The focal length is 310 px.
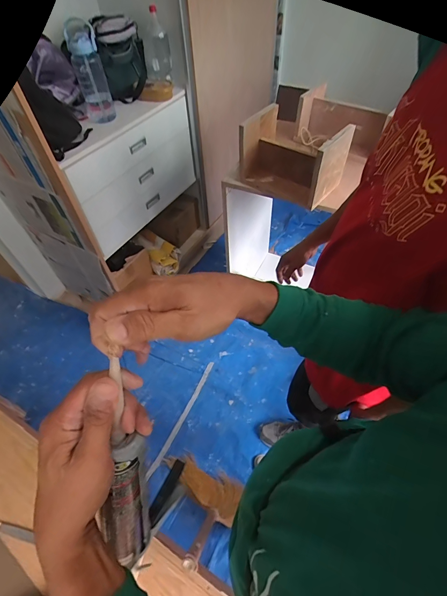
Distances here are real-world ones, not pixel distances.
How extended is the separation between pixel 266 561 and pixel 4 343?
193.5cm

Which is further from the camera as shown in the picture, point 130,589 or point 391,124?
point 391,124

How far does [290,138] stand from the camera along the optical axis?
131.2 cm

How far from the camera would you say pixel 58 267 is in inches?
67.86

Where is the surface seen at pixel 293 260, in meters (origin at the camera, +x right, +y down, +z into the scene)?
(0.204, -0.108, 0.899)

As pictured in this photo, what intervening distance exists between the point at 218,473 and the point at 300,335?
1.236m

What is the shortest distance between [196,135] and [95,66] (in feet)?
1.930

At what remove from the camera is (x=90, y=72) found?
1171mm

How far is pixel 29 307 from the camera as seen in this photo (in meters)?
1.896

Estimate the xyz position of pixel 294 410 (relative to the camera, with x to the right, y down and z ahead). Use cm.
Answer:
(23.9, 38.1, 103.2)

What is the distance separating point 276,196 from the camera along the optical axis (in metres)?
1.089

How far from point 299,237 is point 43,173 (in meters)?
1.655

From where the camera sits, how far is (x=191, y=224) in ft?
6.721

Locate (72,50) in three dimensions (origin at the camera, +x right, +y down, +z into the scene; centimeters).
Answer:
(-54.8, -89.8, 111.4)

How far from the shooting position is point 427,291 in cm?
40.9

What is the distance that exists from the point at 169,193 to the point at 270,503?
1.663m

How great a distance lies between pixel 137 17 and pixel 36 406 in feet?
5.944

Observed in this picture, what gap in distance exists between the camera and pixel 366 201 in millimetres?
497

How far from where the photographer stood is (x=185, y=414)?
146.0cm

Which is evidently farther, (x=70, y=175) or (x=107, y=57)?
(x=70, y=175)

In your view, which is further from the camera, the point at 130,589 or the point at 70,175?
the point at 70,175

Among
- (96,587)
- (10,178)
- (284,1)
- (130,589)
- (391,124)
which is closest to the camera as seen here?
(96,587)

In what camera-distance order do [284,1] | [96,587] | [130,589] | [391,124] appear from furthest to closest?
1. [284,1]
2. [391,124]
3. [130,589]
4. [96,587]
